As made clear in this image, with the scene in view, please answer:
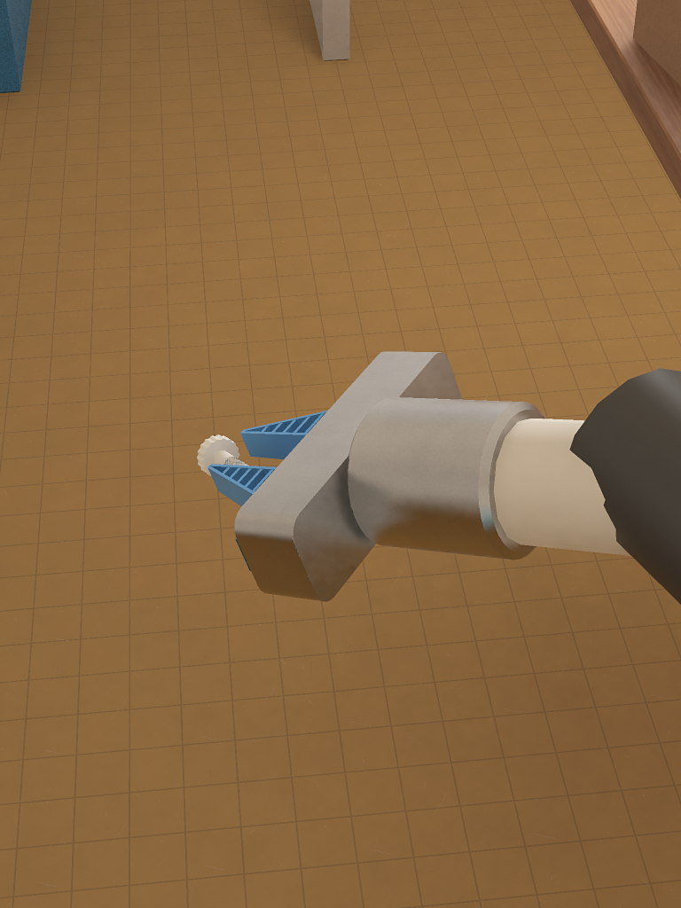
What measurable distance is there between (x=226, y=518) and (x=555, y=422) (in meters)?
1.27

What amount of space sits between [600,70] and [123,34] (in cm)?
91.8

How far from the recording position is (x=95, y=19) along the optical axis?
9.695 ft

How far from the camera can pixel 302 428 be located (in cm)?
67.7

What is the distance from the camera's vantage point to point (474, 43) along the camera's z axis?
2.85m

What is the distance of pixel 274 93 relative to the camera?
8.857 feet

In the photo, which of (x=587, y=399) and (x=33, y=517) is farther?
(x=587, y=399)

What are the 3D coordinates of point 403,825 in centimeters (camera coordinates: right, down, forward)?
(6.2, 36.6, 147.3)

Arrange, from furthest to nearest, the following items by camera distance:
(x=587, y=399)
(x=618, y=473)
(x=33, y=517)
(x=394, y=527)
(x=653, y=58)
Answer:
(x=587, y=399)
(x=33, y=517)
(x=653, y=58)
(x=394, y=527)
(x=618, y=473)

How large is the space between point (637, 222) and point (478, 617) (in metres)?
0.91

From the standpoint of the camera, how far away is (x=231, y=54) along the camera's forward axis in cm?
282.7

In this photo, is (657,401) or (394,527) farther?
(394,527)

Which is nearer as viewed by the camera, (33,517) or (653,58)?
(653,58)

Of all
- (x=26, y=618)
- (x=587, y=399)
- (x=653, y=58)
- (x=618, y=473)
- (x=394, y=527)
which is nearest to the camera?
(x=618, y=473)

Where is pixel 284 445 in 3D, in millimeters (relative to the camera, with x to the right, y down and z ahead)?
(-26, -4, 679)

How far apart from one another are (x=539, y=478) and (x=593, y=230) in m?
1.83

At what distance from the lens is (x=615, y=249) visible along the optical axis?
7.489 ft

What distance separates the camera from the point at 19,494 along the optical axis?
186.2 cm

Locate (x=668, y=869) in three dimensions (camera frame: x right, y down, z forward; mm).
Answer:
(313, 397, 1431)

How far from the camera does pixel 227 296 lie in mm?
2196

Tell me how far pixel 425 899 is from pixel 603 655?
0.37 metres

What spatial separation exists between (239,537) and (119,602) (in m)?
1.14

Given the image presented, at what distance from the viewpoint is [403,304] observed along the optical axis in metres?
2.17
